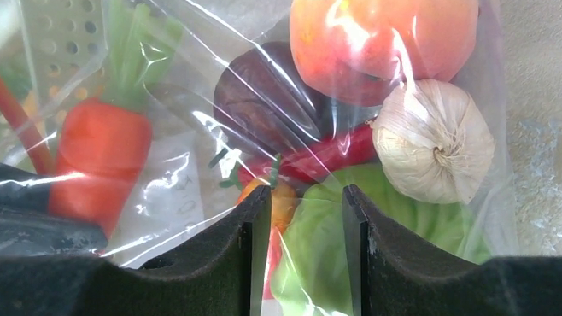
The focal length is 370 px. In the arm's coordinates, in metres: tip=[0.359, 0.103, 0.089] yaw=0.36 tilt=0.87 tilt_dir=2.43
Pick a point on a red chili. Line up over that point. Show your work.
Red chili: at (342, 151)
Spot straight below the gripper: (328, 181)
Error right in the picture ≈ 0.004 m
Error up in the picture ≈ 0.013 m
Picture right, in the arm's axes = (cos(yaw), sin(yaw)) = (cos(0.36), sin(0.36)) = (0.936, 0.352)
Picture up, in the arm's axes = (-sin(yaw), cos(yaw)) = (-0.352, 0.936)
Move = error right × picture right + error up × picture up = 0.004 × (0.936, 0.352) + 0.013 × (-0.352, 0.936) = (-0.001, 0.014) m
New position = tip + move = (0.359, 0.103) + (-0.001, 0.014) = (0.358, 0.117) m
Distance to move = √((-0.001)² + 0.014²) = 0.014 m
Lined up before moving (within 0.02 m)? 0.014 < 0.02, so yes
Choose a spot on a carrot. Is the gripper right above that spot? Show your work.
Carrot: at (105, 135)
Spot straight below the gripper: (328, 181)
Error right in the picture ≈ -0.112 m
Error up in the picture ≈ 0.019 m
Picture right, in the arm's axes = (cos(yaw), sin(yaw)) = (cos(0.36), sin(0.36)) = (0.936, 0.352)
Picture up, in the arm's axes = (-sin(yaw), cos(yaw)) = (-0.352, 0.936)
Move = error right × picture right + error up × picture up = -0.112 × (0.936, 0.352) + 0.019 × (-0.352, 0.936) = (-0.112, -0.022) m
New position = tip + move = (0.359, 0.103) + (-0.112, -0.022) = (0.247, 0.081) m
Distance to move = √((-0.112)² + (-0.022)²) = 0.114 m
Lined up (within 0.02 m)? 0.114 ≥ 0.02, so no
